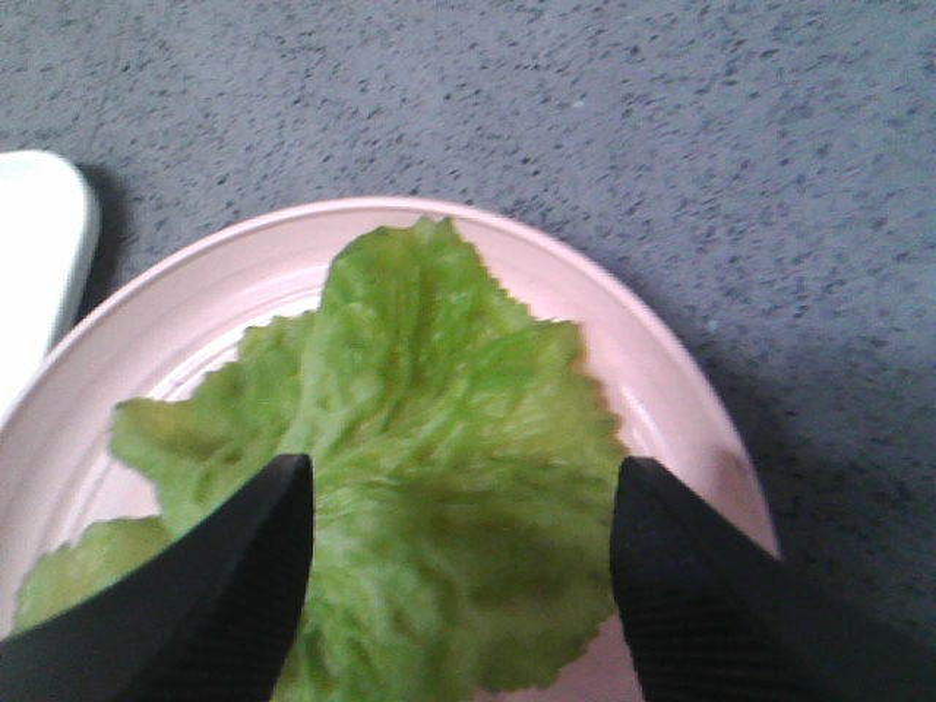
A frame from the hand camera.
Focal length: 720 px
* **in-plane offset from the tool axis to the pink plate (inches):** left 3.2, up 0.0
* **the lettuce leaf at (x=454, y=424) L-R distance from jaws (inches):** left 0.1
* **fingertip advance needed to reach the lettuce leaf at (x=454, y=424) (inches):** 1.9
